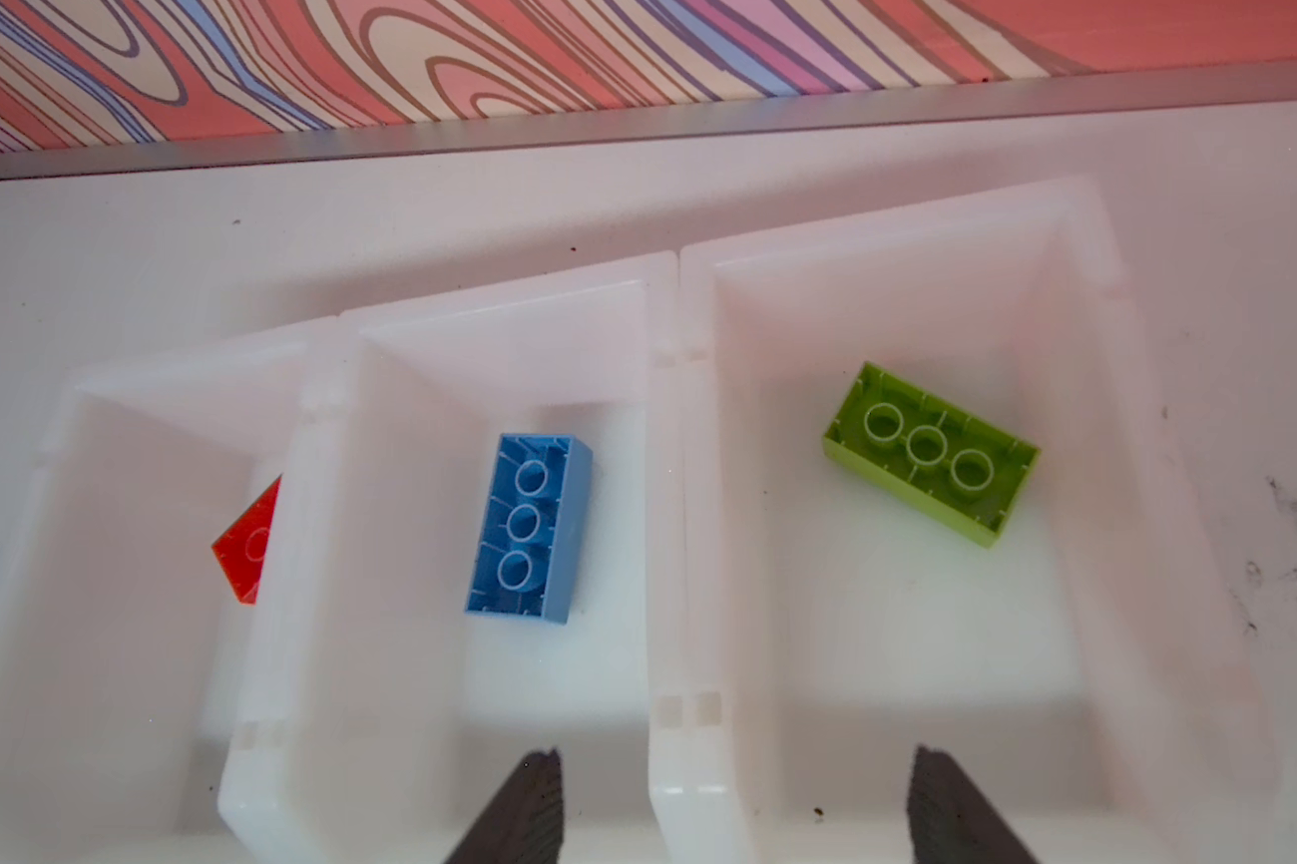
Operator: Rotate the picture 90 degrees anticlockwise: which edge, top or bottom, is the green lego near column 899, row 438 now closer to?
(A) bottom
(B) top
Robot: (B) top
Operator: If an object at the centre and the green lego near column 899, row 438 were listed from right to left, would the green lego near column 899, row 438 be listed after or before the centre object?
(A) after
(B) before
Robot: (B) before
Operator: Which direction, right or left in the image, do you nudge the blue lego near column 540, row 483 to move it farther from the red lego near column 240, row 546?
(A) right
(B) left
Robot: (A) right
Operator: If the arm must approach the red lego near column 240, row 546 from the side without crossing over the blue lego near column 540, row 483 in the image, should it come from the left or right?
(A) left
(B) right
Robot: (A) left
